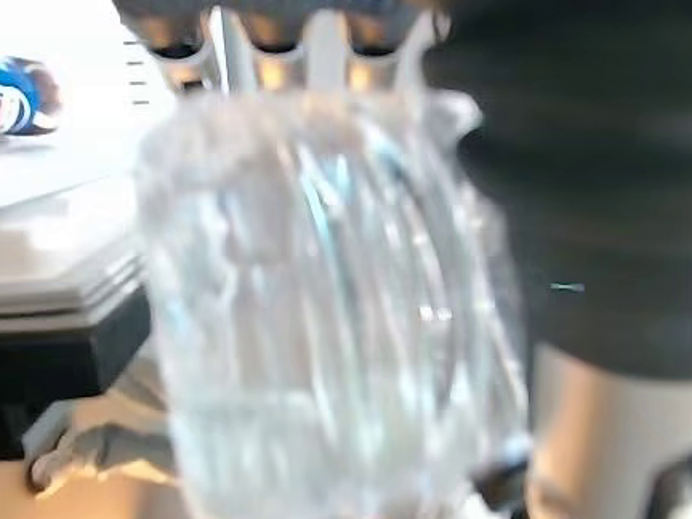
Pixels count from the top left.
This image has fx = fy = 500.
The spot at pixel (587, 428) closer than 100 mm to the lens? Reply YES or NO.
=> YES.
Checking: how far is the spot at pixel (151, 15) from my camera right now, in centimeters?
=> 9.6 cm.
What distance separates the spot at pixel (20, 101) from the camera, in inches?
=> 15.9 in.
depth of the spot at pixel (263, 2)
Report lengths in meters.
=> 0.090 m.
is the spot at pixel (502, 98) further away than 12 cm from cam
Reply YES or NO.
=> NO.
